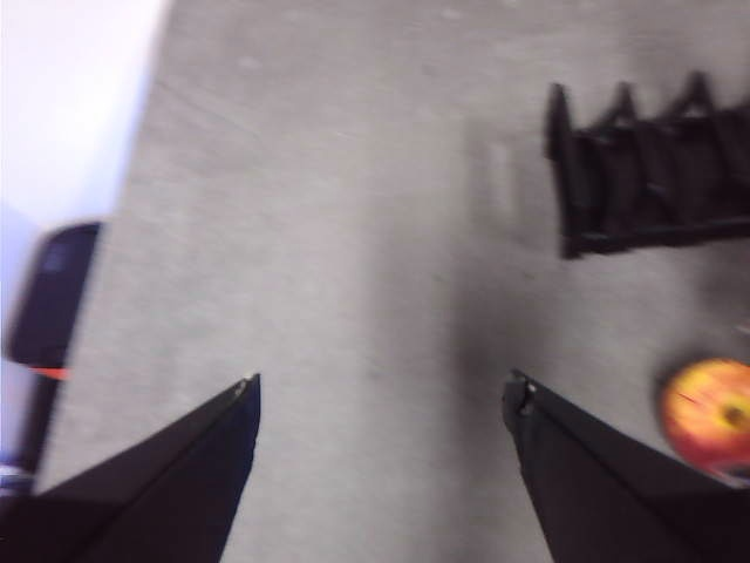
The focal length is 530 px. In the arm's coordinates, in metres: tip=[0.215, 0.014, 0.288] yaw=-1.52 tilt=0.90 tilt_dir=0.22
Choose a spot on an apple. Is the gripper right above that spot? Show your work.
Apple: at (709, 413)
Going straight down, the gripper lands at: (467, 521)
Offset right in the picture ~ 0.151 m
Offset up in the picture ~ 0.048 m
Picture right, in the arm's axes = (cos(yaw), sin(yaw)) = (cos(-1.52), sin(-1.52)) = (0.051, -0.999)
Picture up, in the arm's axes = (-sin(yaw), cos(yaw)) = (0.999, 0.051)
Move = offset right * picture right + offset up * picture up = 0.151 * (0.051, -0.999) + 0.048 * (0.999, 0.051) = (0.056, -0.148) m
Goal = tip + move = (0.215, 0.014) + (0.056, -0.148) = (0.271, -0.134) m
Length of the move = sqrt(0.056**2 + (-0.148)**2) = 0.158 m
Lined up (within 0.02 m)? 0.158 >= 0.02, so no
